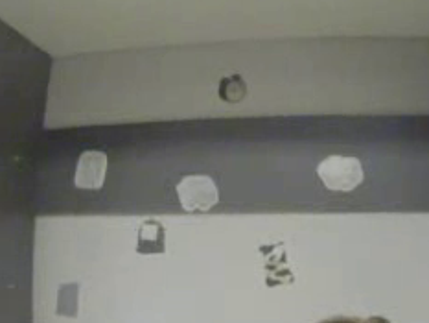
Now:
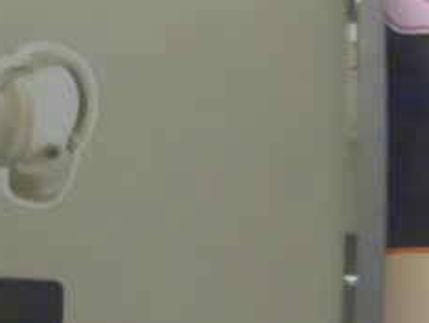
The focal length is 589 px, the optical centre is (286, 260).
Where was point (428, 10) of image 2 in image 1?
out of view
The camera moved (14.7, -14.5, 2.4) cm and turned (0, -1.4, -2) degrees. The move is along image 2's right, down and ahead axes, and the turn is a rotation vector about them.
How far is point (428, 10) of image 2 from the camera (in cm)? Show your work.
Match in image 1: out of view, so can't triangulate
Estimated depth ≈ 66.5 cm
